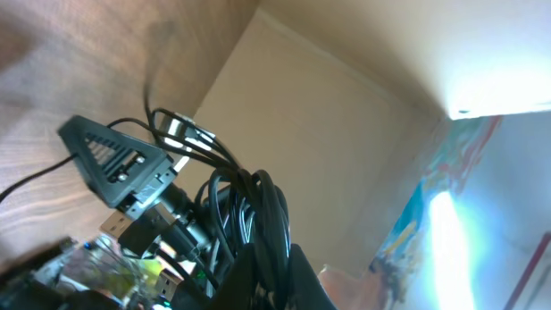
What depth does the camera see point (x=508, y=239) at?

Approximately 205 centimeters.

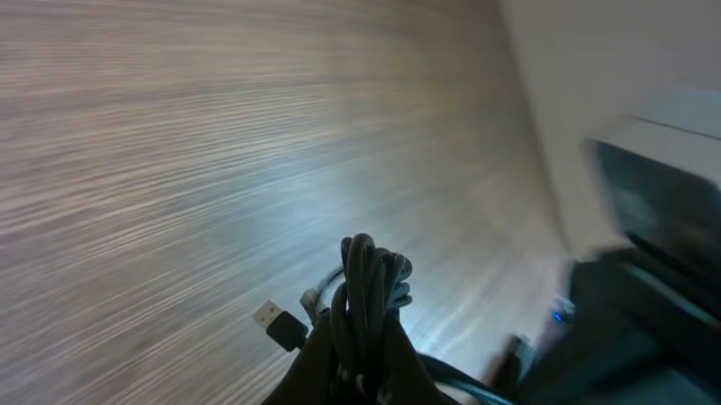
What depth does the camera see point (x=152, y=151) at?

Approximately 21 centimeters.

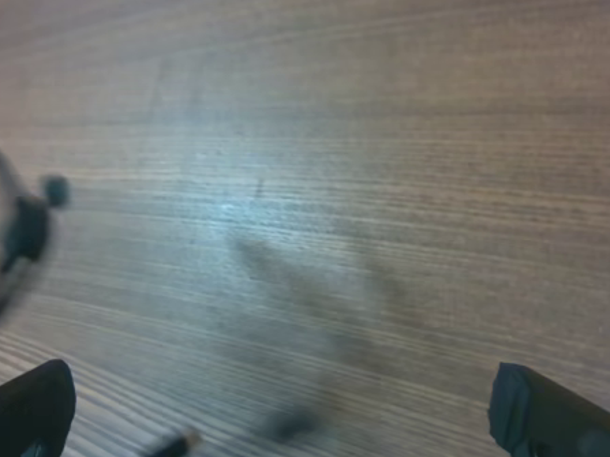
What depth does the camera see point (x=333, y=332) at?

Approximately 23 centimeters.

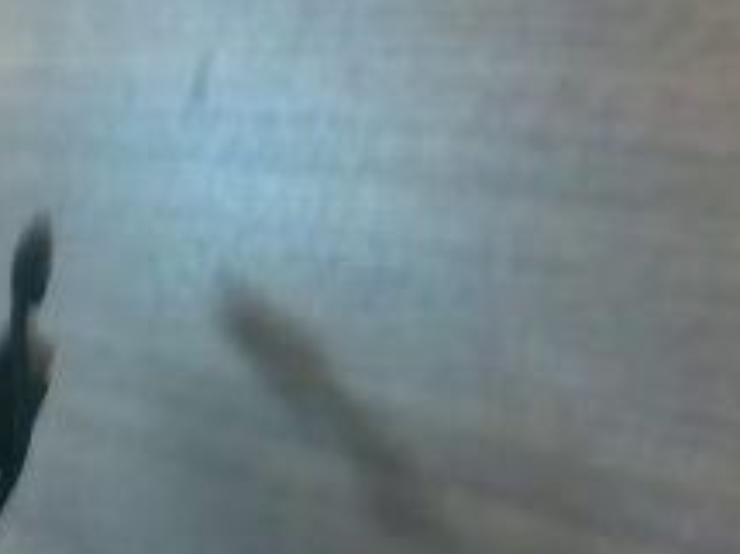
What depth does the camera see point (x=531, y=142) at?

Approximately 25 centimeters.

